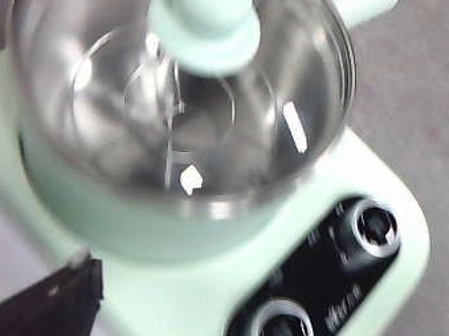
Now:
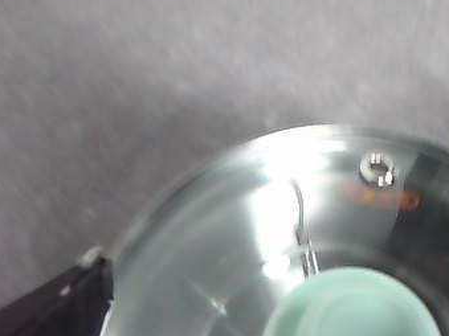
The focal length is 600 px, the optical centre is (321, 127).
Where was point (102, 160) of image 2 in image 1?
out of view
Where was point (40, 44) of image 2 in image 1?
out of view
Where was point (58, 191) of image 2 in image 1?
out of view
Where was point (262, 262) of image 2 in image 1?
[141, 4]
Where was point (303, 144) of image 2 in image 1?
out of view
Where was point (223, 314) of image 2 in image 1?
[108, 28]
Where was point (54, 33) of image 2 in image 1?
out of view
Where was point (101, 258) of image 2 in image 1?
on the gripper
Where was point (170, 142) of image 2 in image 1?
out of view
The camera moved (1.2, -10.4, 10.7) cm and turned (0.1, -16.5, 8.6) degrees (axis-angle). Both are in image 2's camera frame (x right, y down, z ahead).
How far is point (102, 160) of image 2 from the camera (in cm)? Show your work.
In image 1: out of view, so can't triangulate
Depth by eye ≈ 35.7 cm
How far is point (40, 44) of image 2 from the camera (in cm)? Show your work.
In image 1: out of view, so can't triangulate
Depth by eye ≈ 39.4 cm
